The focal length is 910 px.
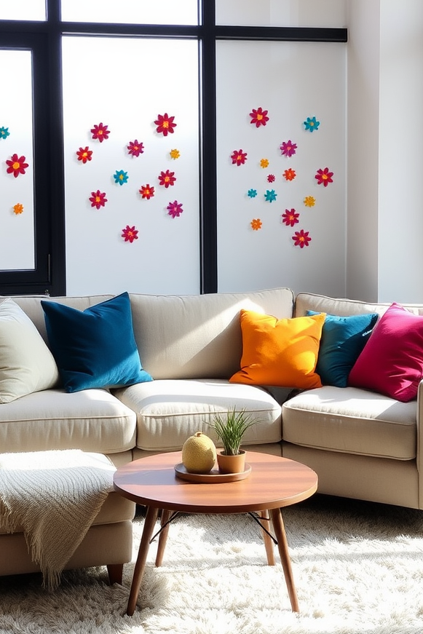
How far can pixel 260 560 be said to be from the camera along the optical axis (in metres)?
3.35

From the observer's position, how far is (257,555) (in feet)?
11.1

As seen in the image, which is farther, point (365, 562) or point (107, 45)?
point (107, 45)

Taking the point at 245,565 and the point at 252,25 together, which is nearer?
the point at 245,565

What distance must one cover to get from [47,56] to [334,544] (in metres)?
2.88

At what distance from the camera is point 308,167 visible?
16.7 feet

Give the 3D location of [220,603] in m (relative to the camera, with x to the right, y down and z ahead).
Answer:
(0.03, 0.91, 2.96)

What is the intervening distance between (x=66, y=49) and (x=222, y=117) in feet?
2.99

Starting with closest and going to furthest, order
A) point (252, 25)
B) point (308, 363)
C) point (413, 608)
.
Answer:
point (413, 608)
point (308, 363)
point (252, 25)

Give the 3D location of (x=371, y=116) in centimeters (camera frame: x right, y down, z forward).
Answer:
(85, -106, 477)

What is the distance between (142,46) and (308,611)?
3149 millimetres

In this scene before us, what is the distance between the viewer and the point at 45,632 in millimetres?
2784

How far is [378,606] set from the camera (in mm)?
2959

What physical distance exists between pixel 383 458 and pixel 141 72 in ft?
8.14

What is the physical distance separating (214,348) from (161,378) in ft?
0.96

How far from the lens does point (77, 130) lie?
481cm

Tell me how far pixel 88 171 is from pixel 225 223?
2.62 feet

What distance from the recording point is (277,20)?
498 centimetres

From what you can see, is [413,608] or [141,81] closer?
[413,608]

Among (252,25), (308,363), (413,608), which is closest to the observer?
(413,608)

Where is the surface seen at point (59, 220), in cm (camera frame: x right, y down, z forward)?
(-81, -51, 481)

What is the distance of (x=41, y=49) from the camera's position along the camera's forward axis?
187 inches

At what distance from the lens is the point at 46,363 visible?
4003 millimetres
